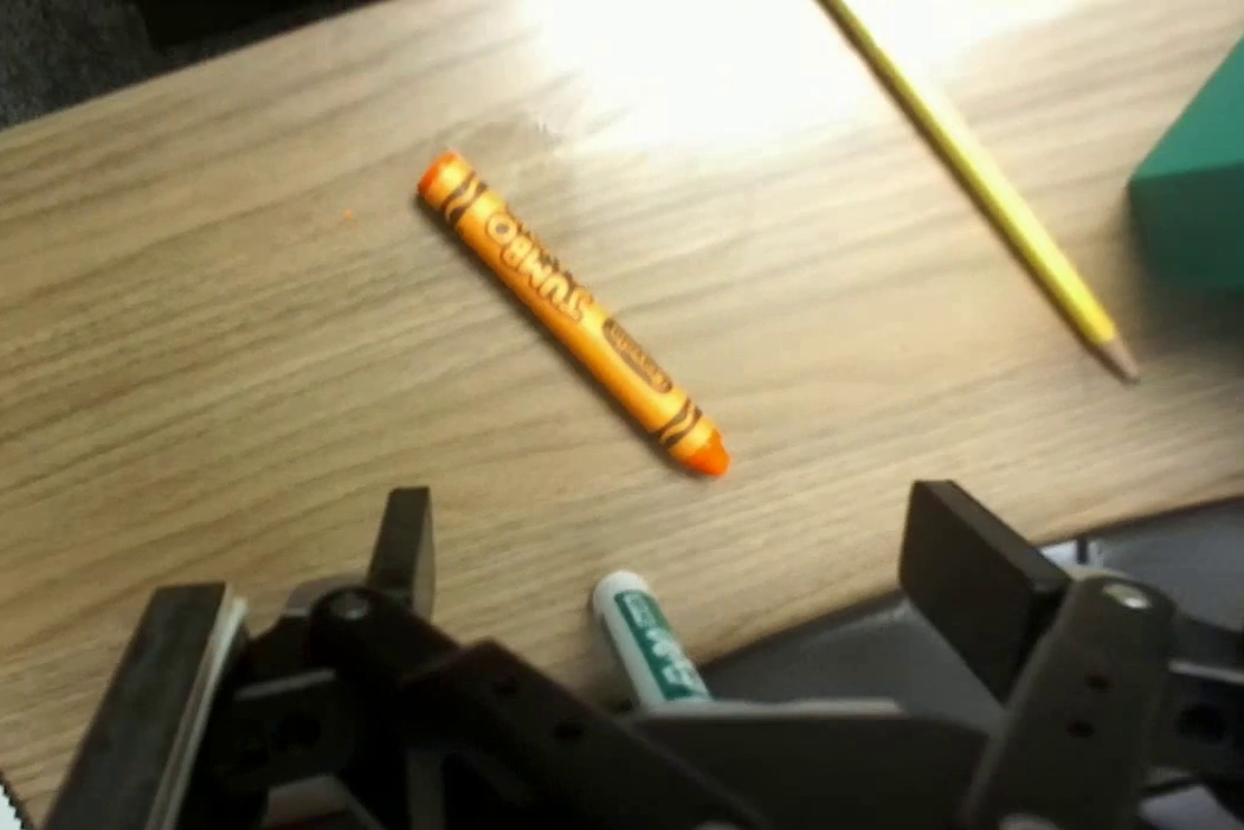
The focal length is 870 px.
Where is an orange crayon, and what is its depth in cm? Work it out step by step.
Pixel: (575, 317)
Opposite edges: (431, 166), (724, 472)
Size in pixels = √((724 − 431)² + (472 − 166)²) = 424 px
True size ≈ 12.0 cm
Distance = focal length × true size ÷ size in pixels = 870 × 12.0 ÷ 424 = 24.6 cm
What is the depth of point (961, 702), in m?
0.262
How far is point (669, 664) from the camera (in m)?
0.230
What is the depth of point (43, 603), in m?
0.271
